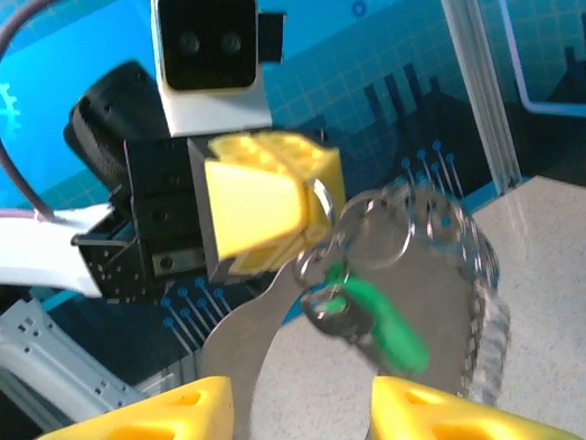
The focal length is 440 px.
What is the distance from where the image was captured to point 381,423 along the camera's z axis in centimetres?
8.1

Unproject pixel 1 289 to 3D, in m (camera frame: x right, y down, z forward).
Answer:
(-0.293, 0.070, 0.435)

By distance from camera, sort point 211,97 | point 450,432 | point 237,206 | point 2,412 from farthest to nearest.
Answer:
1. point 2,412
2. point 211,97
3. point 237,206
4. point 450,432

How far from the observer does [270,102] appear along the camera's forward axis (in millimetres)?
773

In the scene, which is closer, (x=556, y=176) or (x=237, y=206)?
(x=237, y=206)

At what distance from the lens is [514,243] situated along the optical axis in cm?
72.0

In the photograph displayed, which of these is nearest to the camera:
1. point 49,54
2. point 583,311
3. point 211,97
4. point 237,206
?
point 237,206

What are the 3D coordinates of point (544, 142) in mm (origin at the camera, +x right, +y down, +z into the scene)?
(463, -142, 805)

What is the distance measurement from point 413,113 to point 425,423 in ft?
2.769

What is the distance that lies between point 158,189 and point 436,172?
796mm

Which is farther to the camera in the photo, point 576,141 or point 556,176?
point 556,176

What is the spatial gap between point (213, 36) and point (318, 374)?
57.1cm

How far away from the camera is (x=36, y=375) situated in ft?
1.471

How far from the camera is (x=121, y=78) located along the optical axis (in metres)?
0.253

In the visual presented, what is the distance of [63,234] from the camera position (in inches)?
13.09

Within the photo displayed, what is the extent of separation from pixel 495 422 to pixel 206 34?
0.177 m

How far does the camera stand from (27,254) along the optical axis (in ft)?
1.127

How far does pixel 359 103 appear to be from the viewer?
81.6cm

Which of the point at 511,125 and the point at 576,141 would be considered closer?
the point at 576,141

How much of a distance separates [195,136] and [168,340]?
721mm

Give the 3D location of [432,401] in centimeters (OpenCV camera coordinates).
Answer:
(2.5, 3.2, 7.6)

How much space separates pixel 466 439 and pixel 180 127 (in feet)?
0.584

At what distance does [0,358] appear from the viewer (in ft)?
1.426
